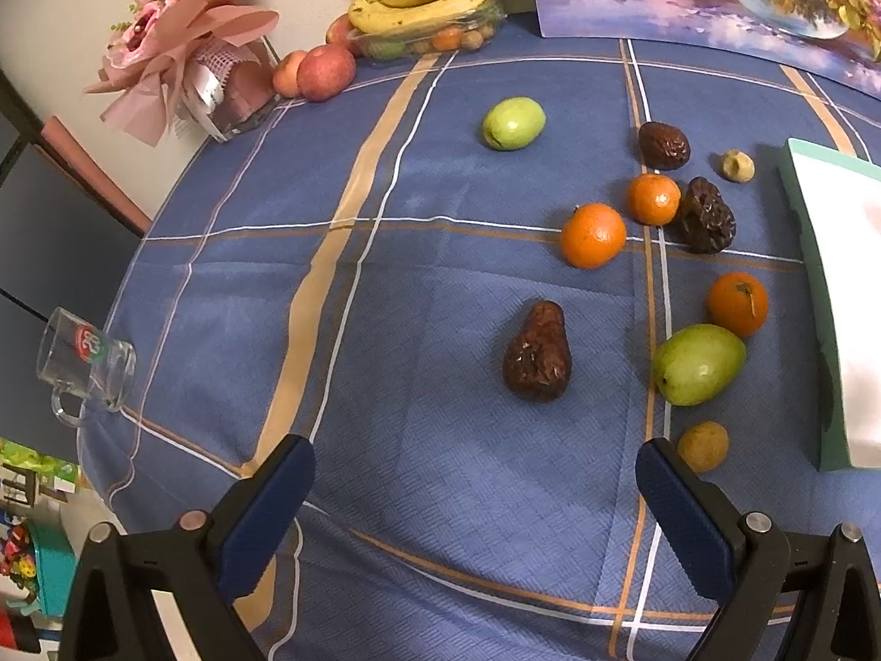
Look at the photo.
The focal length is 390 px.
**What width must the gripper clear to close on the brown wrinkled pear-shaped fruit at column 537, row 359? No need to be exact.**
31 millimetres

**Let me know the depth of the small pale fruit at column 736, row 163. No need to be exact.**
206 millimetres

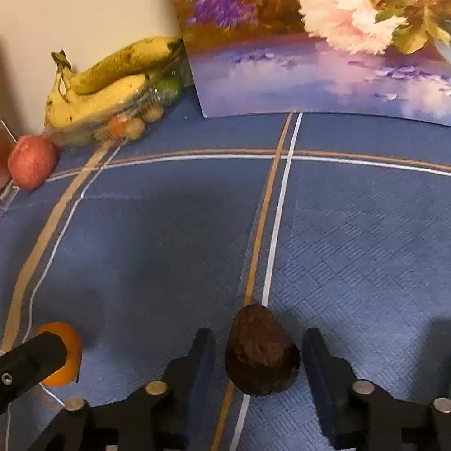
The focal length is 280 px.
**What width must the gripper clear to close on the dark wrinkled fruit at column 263, row 359? No need to be exact.**
33 millimetres

**Let me know the depth of the dark wrinkled fruit at column 263, row 359. No need to be exact.**
114 millimetres

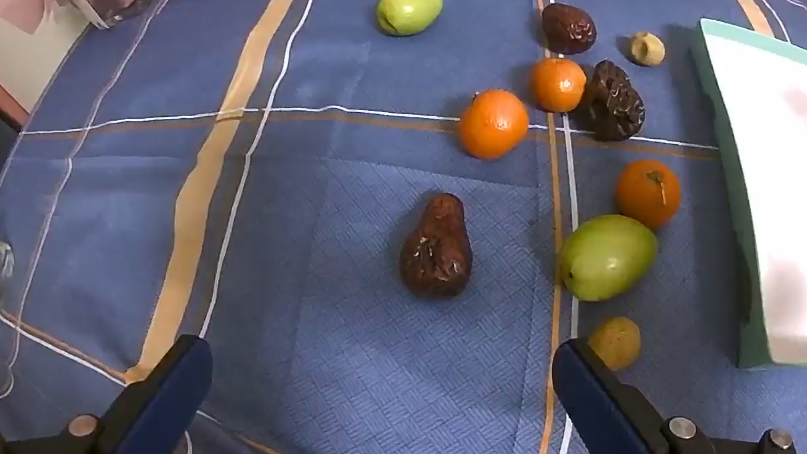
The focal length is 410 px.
**Let me know the depth of the small pale fruit at column 644, row 47. No need to be exact.**
213 millimetres

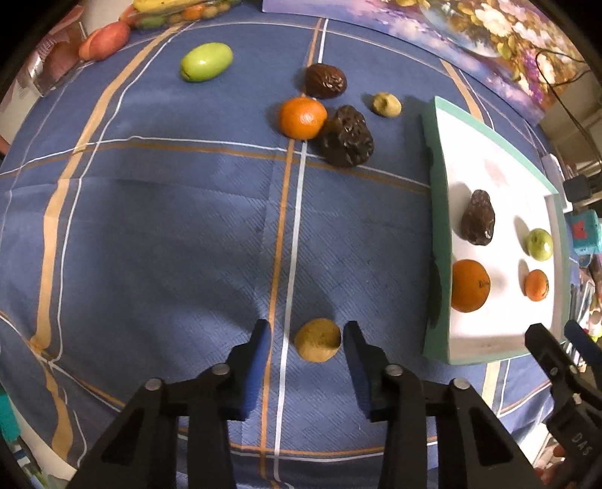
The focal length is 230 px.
**Let me know the depth of the small yellow fruit at column 318, row 338. No need to be exact.**
119 millimetres

